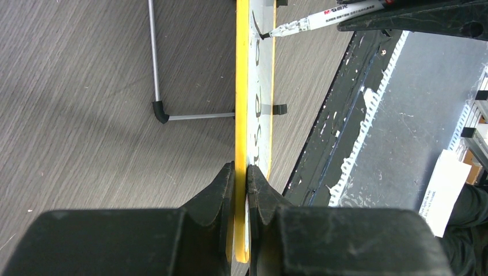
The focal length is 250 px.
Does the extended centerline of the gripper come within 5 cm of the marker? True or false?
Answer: false
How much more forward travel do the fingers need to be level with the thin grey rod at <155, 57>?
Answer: 15.7 cm along the approach axis.
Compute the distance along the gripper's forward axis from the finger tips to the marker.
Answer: That'd be 8.8 cm.
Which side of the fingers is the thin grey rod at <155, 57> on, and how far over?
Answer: I'd say 9.3 cm to the left.
